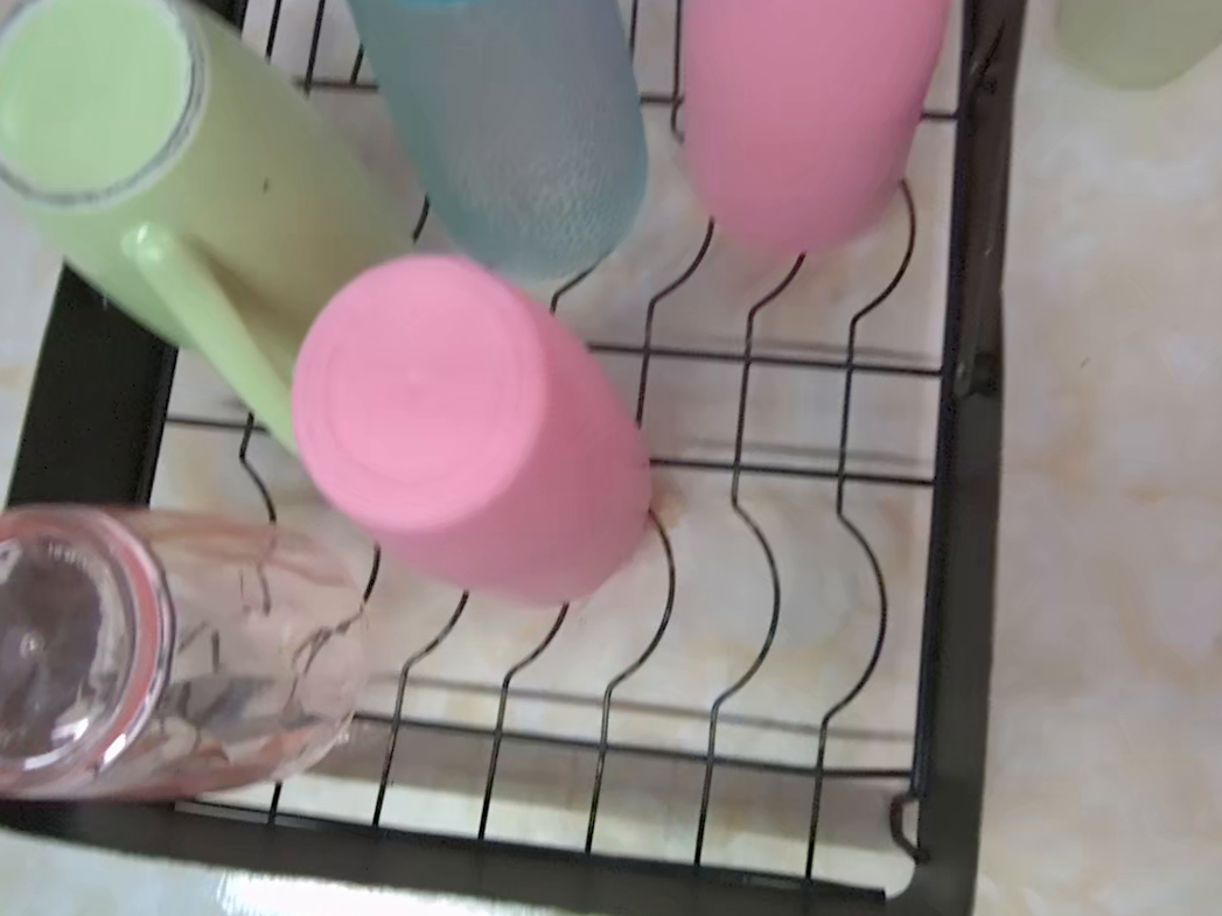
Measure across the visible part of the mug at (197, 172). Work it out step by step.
Actual span ≈ 6.9 cm
Endpoints: (100, 290), (280, 73)
Span in the image = √((280 − 100)² + (290 − 73)²) = 282 px
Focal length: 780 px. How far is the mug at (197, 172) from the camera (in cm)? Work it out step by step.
Distance from the camera = focal length × actual span / span in the image = 780 × 6.9 / 282 = 19.1 cm
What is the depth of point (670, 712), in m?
0.279
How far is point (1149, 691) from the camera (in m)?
0.271
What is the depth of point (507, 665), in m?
0.283
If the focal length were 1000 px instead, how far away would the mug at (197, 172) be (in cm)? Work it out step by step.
Distance from the camera = focal length × actual span / span in the image = 1000 × 6.9 / 282 = 24.5 cm
